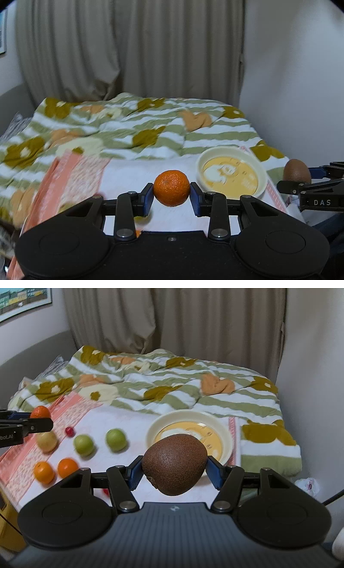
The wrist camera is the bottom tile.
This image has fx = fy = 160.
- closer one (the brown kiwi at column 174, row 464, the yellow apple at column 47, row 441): The brown kiwi
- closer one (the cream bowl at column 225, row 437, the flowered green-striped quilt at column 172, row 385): The cream bowl
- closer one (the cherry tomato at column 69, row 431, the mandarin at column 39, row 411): The mandarin
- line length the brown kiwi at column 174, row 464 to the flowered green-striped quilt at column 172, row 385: 86.8 centimetres
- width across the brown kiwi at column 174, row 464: 5.3 centimetres
